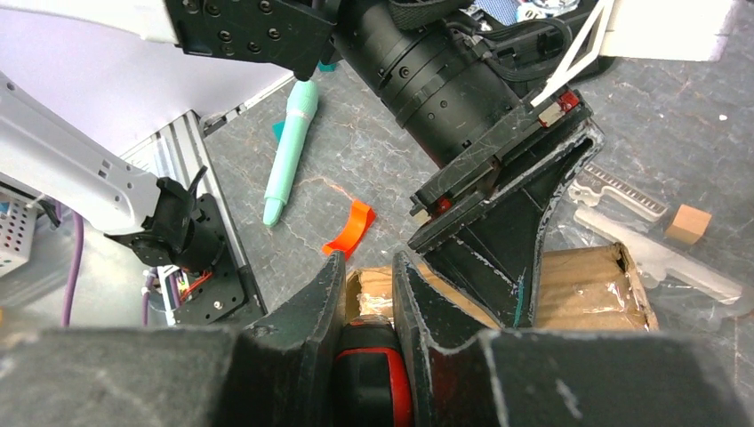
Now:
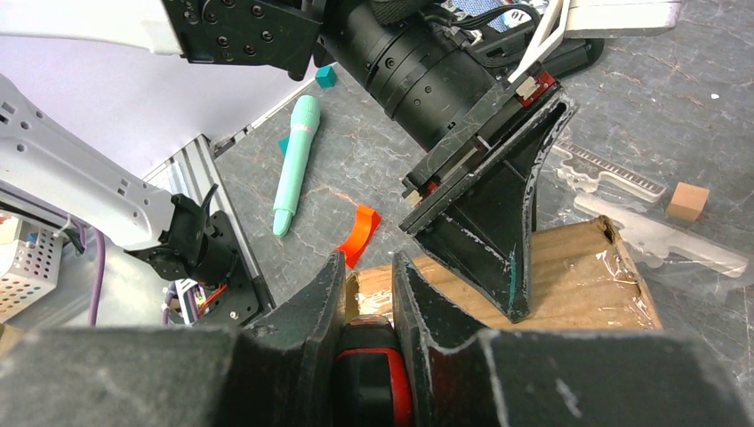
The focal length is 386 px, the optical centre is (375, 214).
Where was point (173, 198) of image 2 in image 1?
[159, 182]
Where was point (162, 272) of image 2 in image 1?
[144, 258]
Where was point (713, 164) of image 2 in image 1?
[716, 187]
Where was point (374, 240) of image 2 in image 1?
[368, 238]
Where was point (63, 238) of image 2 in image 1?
[37, 210]
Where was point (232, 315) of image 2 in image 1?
[216, 305]
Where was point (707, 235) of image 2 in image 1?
[703, 259]
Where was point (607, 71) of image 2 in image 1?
[617, 81]
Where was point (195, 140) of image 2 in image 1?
[183, 115]
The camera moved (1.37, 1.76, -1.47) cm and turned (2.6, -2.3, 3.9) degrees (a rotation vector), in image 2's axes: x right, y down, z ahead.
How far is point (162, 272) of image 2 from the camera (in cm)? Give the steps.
Match in image 1: (144, 258)
Lens distortion: small
With the camera's turn undone = (144, 258) rotated by (-2.6, 2.3, -3.9) degrees = (167, 290)
Parallax in y = 290 - 272 = 18 px
Pixels from centre = 290 - 214 = 76 px
Depth = (focal length × move down - pixels from centre × move ahead) / parallax = (386 × 1.76 - 76 × (-1.47)) / 18 = (679.36 - (-111.72)) / 18 = 791.08 / 18 = 43.9 cm
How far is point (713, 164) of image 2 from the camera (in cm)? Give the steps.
Match in image 1: (716, 187)
Lens distortion: small
With the camera's turn undone = (716, 187) rotated by (-2.6, 2.3, -3.9) degrees = (741, 179)
Parallax in x = 741 - 713 = 28 px
Pixels from centre = 741 - 375 = 366 px
Depth = (focal length × move right - pixels from centre × move ahead) / parallax = (386 × 1.37 - 366 × (-1.47)) / 28 = (528.82 - (-538.02)) / 28 = 1066.84 / 28 = 38.1 cm
